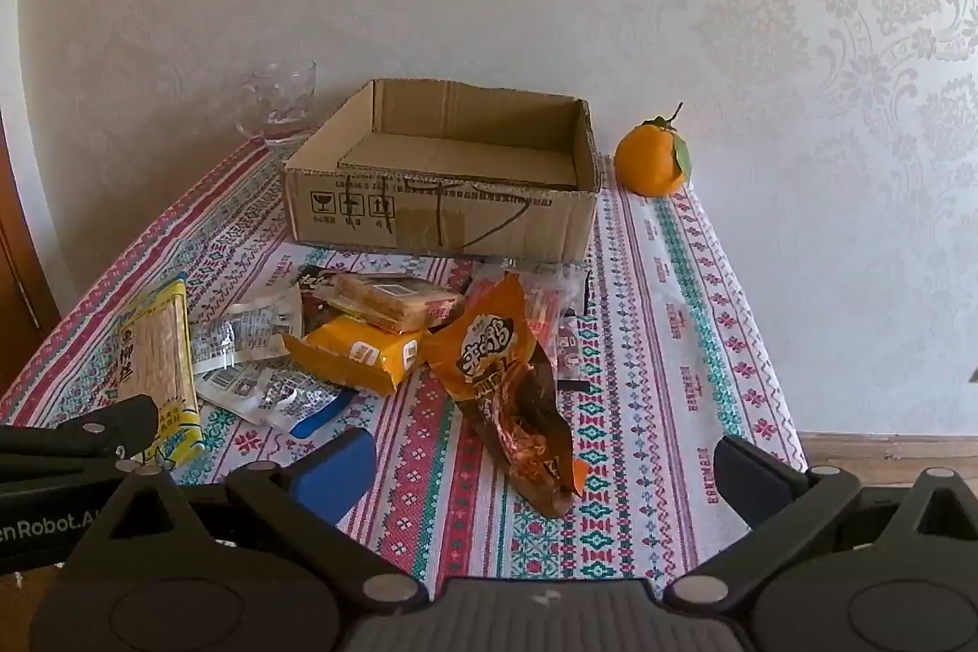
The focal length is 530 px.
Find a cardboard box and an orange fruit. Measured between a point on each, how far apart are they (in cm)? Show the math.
Cardboard box: at (476, 143), depth ≈ 59.6 cm
Orange fruit: at (653, 156), depth ≈ 53.8 cm
Gap across the image ≈ 19.9 cm
Depth gap = 59.6 - 53.8 = 5.8 cm
Straight-line distance = √(gap across the image² + depth gap²) = √(19.9² + 5.8²) = 20.7 cm
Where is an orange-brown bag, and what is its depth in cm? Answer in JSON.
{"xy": [487, 357], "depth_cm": 30.2}
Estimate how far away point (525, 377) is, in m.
0.277
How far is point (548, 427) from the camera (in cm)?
27.2
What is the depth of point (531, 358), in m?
0.286
